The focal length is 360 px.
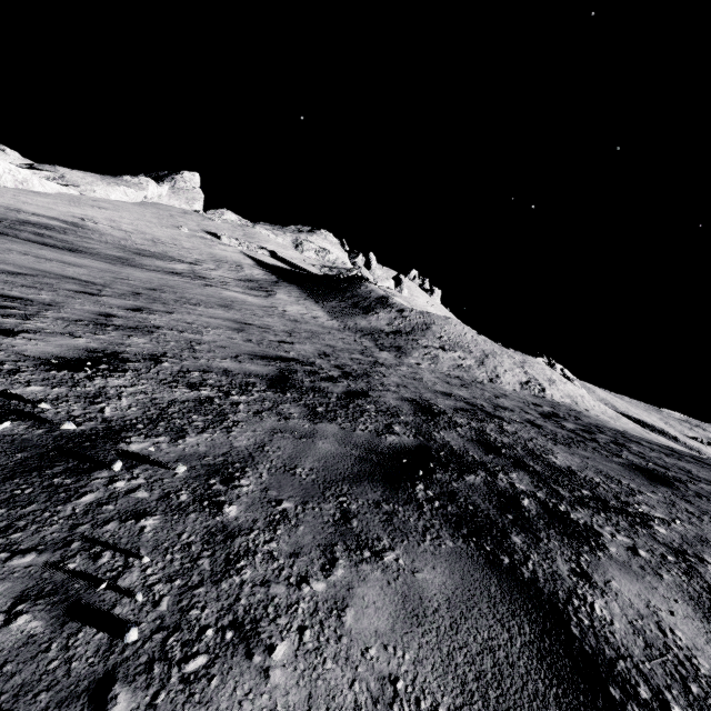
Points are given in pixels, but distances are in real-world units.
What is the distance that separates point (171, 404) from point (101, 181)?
41.6m

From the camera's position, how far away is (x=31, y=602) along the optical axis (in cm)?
105

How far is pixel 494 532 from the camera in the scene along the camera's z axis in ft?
6.77

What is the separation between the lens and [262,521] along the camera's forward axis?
1686 millimetres

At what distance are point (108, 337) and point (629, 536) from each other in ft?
18.1

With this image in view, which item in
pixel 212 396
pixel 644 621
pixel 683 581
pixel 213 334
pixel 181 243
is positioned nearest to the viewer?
pixel 644 621

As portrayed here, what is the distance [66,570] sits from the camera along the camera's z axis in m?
1.18

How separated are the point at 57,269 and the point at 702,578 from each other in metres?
11.9

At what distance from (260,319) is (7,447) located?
10.3 metres

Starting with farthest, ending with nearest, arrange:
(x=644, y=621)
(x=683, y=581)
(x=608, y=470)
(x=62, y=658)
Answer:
1. (x=608, y=470)
2. (x=683, y=581)
3. (x=644, y=621)
4. (x=62, y=658)

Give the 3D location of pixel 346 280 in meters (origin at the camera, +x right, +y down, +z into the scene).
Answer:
(-0.80, -6.37, 30.19)

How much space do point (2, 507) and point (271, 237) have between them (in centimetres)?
5088

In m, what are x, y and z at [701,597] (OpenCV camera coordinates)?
(1.84, 1.29, 1.89)

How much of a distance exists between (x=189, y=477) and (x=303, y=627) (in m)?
1.09

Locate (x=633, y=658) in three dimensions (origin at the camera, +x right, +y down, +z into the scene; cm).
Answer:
(108, 118, 139)

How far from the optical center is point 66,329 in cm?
419

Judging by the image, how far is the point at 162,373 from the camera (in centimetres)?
370

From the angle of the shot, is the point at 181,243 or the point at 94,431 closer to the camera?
the point at 94,431

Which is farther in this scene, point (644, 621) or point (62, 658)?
point (644, 621)

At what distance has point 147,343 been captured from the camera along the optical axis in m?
4.67

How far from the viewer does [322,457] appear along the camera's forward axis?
2617mm

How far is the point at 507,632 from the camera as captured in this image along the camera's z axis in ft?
4.39

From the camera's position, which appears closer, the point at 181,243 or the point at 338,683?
the point at 338,683
